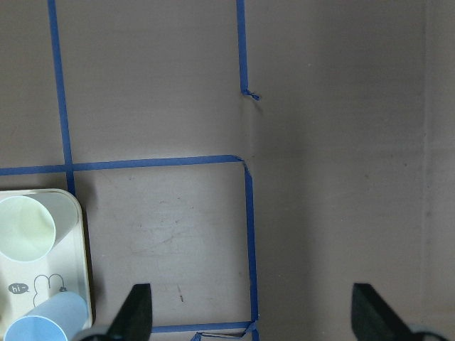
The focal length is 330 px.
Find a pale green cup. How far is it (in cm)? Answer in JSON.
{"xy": [25, 227], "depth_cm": 43.4}
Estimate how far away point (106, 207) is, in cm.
45.2
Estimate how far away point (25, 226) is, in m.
0.435
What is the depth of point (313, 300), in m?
0.468
